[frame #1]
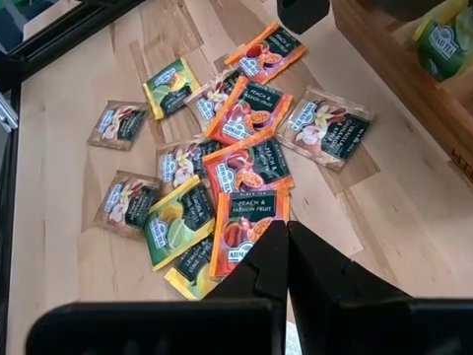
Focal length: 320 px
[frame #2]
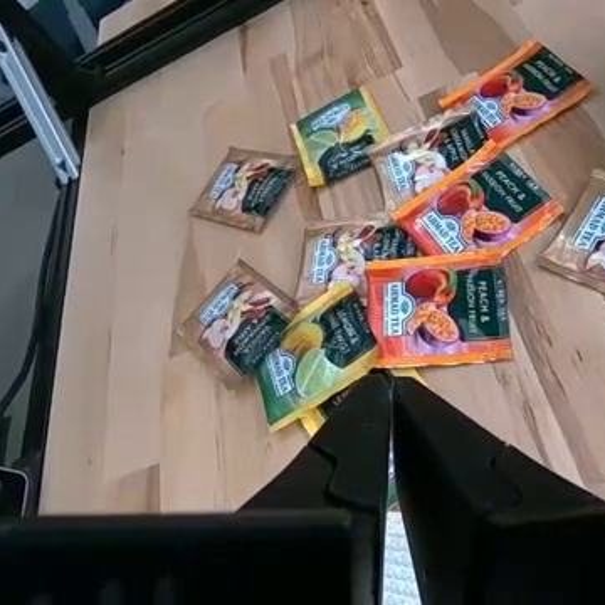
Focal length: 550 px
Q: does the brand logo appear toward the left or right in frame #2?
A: right
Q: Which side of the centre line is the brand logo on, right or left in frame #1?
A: right
